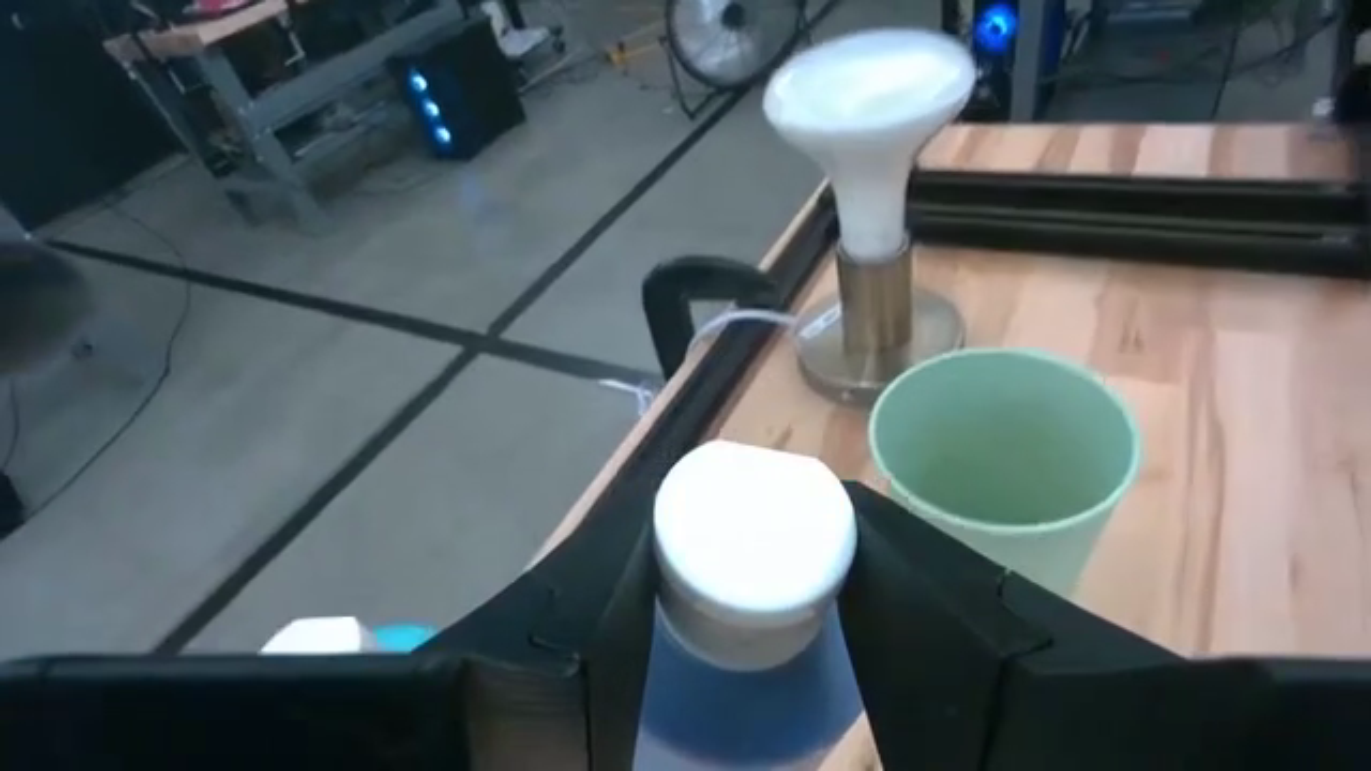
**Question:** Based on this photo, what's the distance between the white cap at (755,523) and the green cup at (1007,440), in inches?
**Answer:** 8.1 inches

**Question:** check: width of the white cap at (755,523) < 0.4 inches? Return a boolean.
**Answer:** false

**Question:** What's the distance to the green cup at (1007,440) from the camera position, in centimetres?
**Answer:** 26.2 centimetres

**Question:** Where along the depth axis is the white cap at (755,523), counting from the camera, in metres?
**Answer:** 0.089 metres

